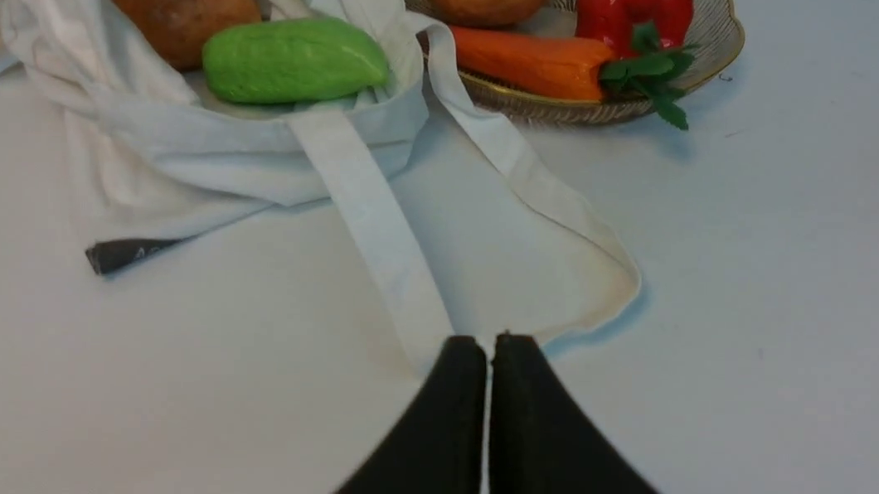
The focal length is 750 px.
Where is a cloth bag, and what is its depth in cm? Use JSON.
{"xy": [183, 163], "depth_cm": 35.1}
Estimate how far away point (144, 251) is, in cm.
35.3
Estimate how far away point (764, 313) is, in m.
0.366
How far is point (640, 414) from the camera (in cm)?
31.8
